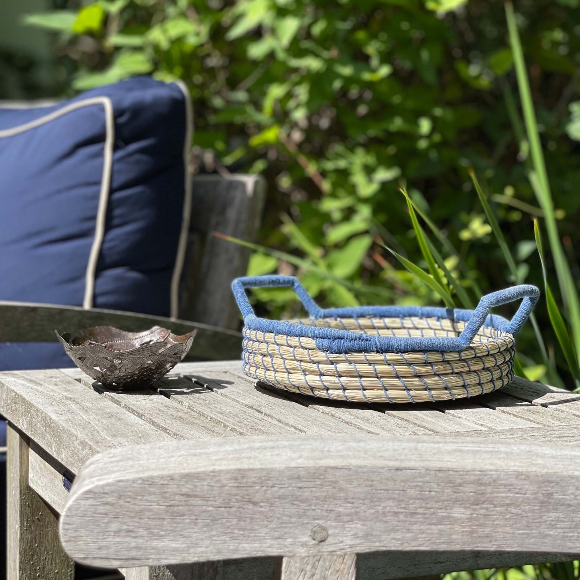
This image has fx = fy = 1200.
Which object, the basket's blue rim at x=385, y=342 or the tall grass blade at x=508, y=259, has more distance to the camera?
The tall grass blade
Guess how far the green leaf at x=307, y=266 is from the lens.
Approx. 1.65 m
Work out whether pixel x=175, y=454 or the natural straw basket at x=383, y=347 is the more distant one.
The natural straw basket at x=383, y=347
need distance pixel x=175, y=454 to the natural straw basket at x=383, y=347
Approx. 0.31 m
